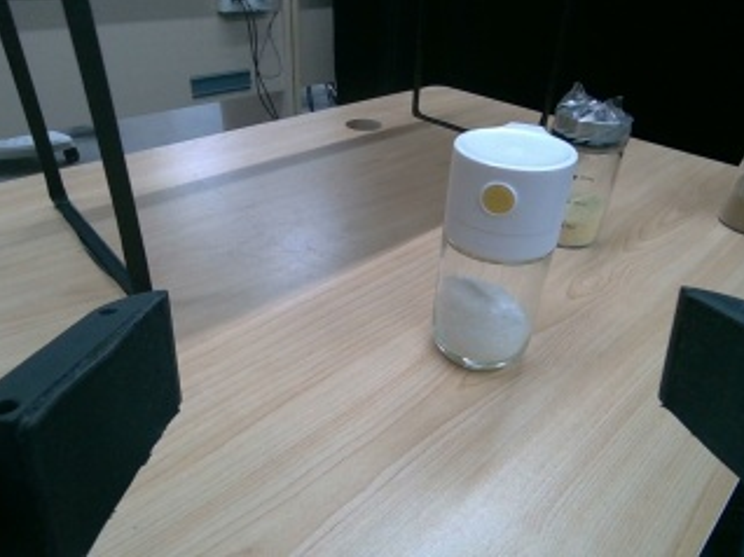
Query: Measure the width of the white-capped jar at 499,246 from the image. Answer in centimeters.
Result: 6.3 cm
Query: Looking at this picture, how long is the white-capped jar at 499,246 in centimeters?
Result: 15.9 cm
